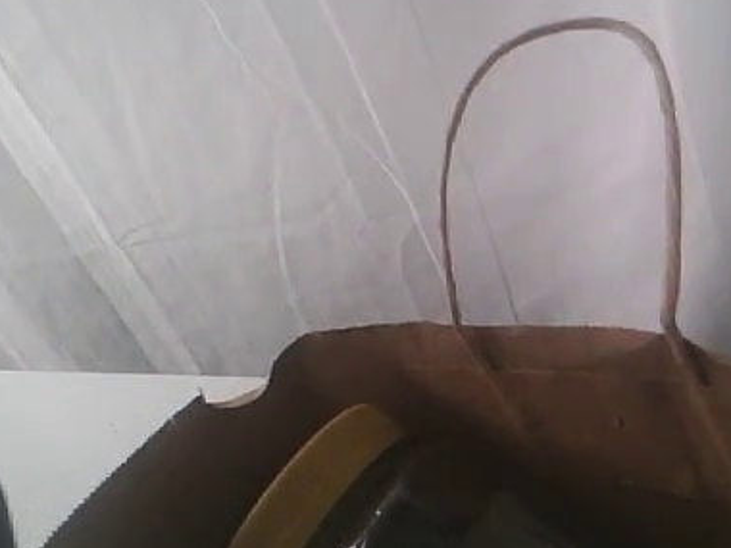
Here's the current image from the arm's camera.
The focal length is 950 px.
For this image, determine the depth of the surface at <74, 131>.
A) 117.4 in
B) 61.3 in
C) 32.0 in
C)
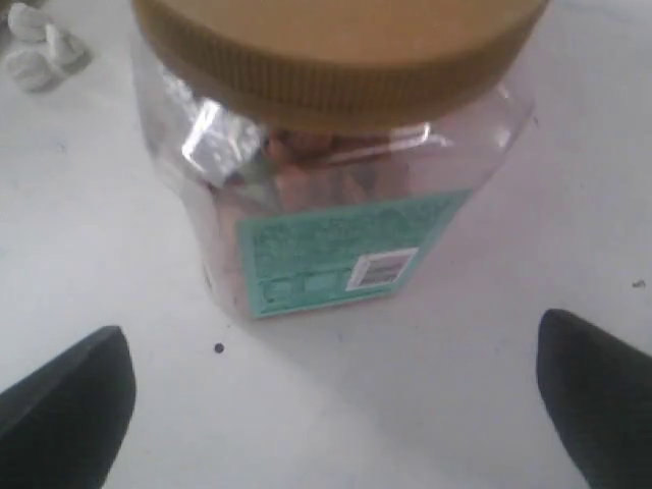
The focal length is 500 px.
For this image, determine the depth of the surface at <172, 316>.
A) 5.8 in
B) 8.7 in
B)
